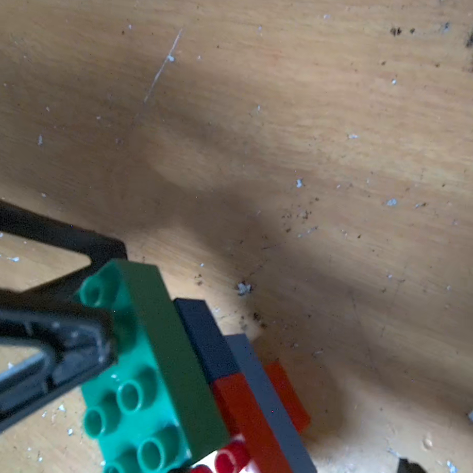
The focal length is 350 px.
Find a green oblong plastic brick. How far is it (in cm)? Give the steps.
Pixel: (153, 420)
Endpoints: (84, 397), (193, 351)
Apparent span = sqrt((193 - 84)^2 + (397 - 351)^2) = 118 px
True span: about 3.7 cm
Distance = focal length * true span / apparent span = 350 * 3.7 / 118 = 11.0 cm
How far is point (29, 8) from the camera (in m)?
0.256
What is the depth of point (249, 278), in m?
0.178
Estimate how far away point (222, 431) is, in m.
0.110
